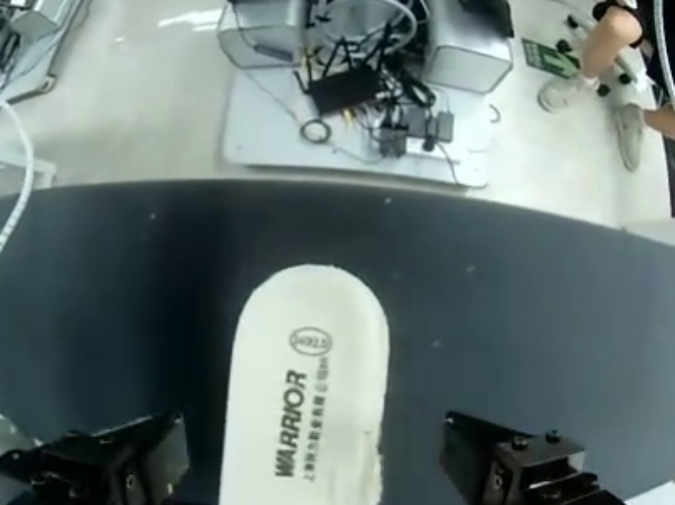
measured depth of the point at column 108, row 83	108.5 centimeters
relative depth the point at column 162, row 46 wrt the point at column 123, row 318	77.5 centimeters
distance camera to the point at column 416, row 187	102.7 centimeters
